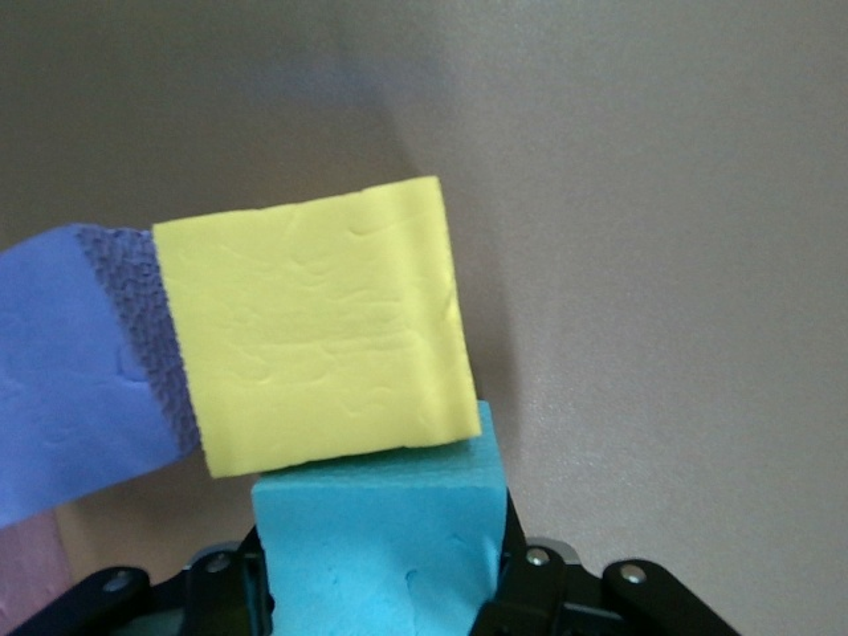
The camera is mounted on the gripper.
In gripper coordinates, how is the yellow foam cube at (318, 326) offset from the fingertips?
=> 1.3 cm left, 6.4 cm up and 4.5 cm back to reach the yellow foam cube at (318, 326).
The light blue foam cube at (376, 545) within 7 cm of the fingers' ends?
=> Yes
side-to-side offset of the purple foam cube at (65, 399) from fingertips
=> Just about 7.2 cm left.
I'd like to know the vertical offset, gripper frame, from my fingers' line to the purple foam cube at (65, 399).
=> Roughly 4.7 cm up.
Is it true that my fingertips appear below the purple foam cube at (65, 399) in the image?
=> Yes.
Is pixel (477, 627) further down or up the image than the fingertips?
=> In the image, pixel (477, 627) appears further down.
